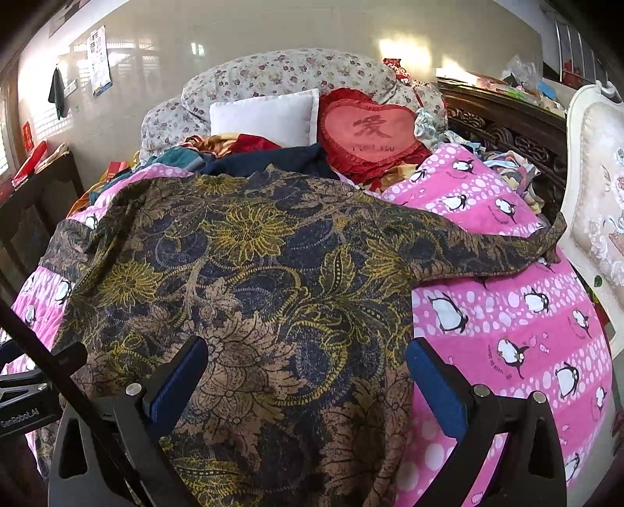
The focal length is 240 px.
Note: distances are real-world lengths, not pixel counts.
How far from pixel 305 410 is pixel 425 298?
0.165 m

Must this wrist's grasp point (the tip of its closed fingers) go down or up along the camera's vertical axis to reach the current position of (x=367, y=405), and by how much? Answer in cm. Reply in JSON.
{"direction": "down", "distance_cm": 6.7}

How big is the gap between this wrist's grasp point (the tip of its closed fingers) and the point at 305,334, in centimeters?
7.4

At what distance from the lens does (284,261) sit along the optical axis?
10.06 inches

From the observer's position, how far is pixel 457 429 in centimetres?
5.5

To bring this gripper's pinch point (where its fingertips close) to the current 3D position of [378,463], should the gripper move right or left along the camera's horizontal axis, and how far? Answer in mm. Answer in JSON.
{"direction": "right", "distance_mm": 49}

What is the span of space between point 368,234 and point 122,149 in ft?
5.458

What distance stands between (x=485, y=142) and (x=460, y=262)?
0.919 metres

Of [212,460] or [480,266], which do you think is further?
[480,266]

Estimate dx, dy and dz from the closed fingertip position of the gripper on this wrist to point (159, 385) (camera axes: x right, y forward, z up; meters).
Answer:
(-0.055, -0.062, -0.006)

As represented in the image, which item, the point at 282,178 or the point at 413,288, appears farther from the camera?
the point at 282,178

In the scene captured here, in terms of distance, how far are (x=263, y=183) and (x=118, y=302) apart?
0.266 meters

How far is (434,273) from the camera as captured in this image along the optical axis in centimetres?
22.9

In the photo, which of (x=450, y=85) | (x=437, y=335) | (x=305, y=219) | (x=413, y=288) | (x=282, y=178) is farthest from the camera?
(x=450, y=85)

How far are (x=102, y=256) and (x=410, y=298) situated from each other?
0.382 meters

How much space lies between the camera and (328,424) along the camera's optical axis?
146 millimetres

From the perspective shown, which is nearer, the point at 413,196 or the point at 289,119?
the point at 413,196

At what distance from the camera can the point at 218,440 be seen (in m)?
0.135

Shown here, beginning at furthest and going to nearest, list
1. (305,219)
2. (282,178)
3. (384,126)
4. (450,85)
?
(450,85), (384,126), (282,178), (305,219)

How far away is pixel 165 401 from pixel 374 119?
869 mm

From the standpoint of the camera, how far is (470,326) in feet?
0.714

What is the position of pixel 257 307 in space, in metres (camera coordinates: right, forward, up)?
(-0.049, 0.229, -0.038)

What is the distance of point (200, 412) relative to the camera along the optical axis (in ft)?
0.482

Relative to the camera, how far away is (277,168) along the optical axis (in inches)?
14.48

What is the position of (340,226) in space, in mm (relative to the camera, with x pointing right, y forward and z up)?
(37, 266, 47)

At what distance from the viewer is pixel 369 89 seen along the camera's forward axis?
2.337ft

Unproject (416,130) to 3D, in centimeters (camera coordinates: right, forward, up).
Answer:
(35.0, 62.2, 44.4)
